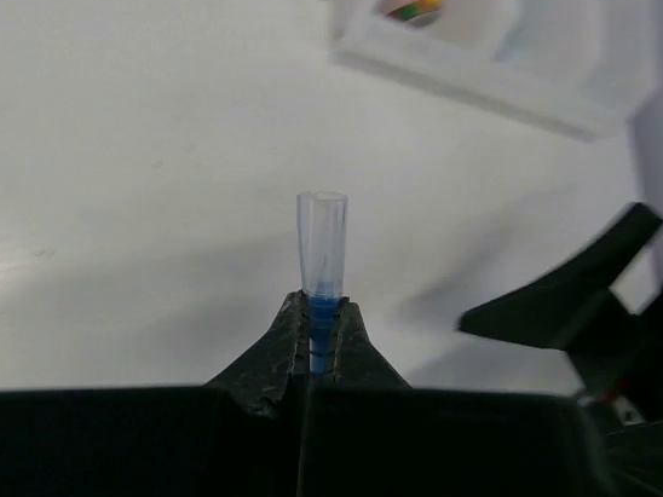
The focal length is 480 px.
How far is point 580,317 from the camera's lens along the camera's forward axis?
0.27m

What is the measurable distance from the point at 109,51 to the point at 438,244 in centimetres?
27.2

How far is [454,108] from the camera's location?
1.385 feet

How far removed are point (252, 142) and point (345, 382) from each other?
0.26 m

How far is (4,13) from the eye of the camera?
9.68 inches

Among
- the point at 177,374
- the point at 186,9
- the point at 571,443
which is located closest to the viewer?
the point at 571,443

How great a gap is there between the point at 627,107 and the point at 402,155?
0.29 metres

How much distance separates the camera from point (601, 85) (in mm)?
531

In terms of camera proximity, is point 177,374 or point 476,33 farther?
point 476,33

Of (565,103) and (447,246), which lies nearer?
(447,246)

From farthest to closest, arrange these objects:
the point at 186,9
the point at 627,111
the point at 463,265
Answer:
1. the point at 627,111
2. the point at 463,265
3. the point at 186,9

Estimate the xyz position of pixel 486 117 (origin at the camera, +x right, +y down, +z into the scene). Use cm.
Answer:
(14.7, -12.4, 44.6)

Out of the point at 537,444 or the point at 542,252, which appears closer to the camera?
the point at 537,444

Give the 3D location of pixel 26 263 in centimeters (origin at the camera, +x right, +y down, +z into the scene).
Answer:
(-15.3, 0.7, 24.1)

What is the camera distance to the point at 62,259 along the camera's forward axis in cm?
24.9

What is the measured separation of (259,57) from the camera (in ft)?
1.06

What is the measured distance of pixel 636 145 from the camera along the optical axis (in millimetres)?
638

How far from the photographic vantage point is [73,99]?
259mm

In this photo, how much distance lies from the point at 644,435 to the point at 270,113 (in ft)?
0.90

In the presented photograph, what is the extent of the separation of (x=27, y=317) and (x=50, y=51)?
140mm

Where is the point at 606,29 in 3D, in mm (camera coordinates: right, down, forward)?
(310, -247, 526)

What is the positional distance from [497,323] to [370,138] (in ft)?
0.57

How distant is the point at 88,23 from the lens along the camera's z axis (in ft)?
0.88
